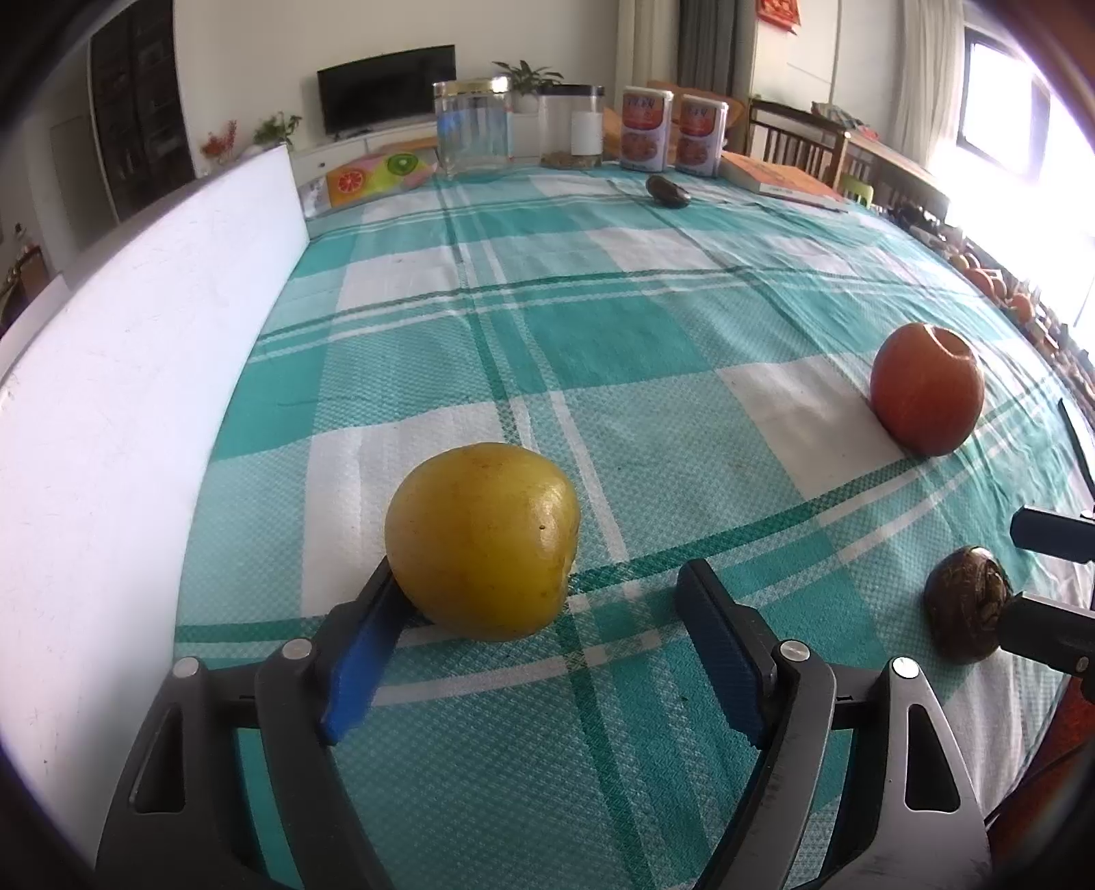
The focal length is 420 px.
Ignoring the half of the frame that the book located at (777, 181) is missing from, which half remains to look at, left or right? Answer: right
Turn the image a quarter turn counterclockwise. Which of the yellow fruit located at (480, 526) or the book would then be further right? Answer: the yellow fruit
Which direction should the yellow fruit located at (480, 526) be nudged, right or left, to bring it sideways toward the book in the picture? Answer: right
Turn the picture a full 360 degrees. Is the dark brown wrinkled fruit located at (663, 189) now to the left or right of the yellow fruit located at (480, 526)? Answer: right
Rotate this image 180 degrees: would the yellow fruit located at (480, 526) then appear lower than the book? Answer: no
